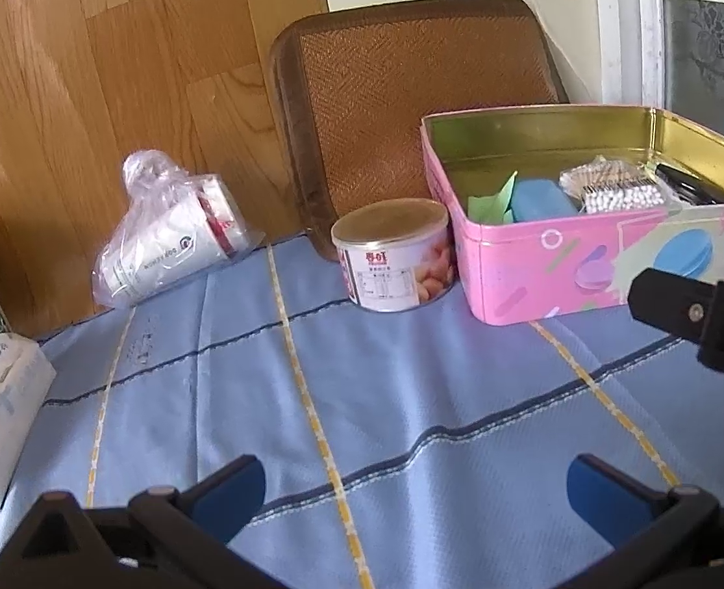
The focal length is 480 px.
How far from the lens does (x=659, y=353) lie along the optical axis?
245mm

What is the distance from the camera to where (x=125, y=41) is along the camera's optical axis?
42.6 centimetres

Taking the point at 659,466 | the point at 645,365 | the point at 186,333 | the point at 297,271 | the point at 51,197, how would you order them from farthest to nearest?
the point at 51,197 → the point at 297,271 → the point at 186,333 → the point at 645,365 → the point at 659,466

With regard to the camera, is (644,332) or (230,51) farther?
(230,51)

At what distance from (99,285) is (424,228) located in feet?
1.099

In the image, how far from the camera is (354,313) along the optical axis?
0.347 metres

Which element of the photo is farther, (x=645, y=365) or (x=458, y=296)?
(x=458, y=296)

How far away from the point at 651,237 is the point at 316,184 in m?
0.359

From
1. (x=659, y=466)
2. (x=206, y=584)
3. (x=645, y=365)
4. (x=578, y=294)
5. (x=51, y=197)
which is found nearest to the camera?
(x=206, y=584)

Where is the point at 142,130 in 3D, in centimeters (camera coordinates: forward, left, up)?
(48.1, 24.7, 18.5)

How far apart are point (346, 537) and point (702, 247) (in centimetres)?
27.9

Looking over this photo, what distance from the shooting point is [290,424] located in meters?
0.266

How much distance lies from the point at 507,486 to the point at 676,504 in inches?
5.32

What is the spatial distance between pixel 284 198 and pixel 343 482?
392mm

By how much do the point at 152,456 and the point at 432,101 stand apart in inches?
18.07

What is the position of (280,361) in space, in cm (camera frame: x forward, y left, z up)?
(31.9, 5.4, -4.3)

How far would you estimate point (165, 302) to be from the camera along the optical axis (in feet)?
1.460

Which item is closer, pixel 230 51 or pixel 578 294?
pixel 578 294

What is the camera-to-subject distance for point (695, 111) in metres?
0.536

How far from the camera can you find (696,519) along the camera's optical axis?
6.5 centimetres

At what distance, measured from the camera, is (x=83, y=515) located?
0.075 metres

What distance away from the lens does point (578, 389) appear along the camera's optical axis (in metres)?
0.239

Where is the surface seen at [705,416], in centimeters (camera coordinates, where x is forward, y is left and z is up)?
(19.9, -17.7, -6.0)
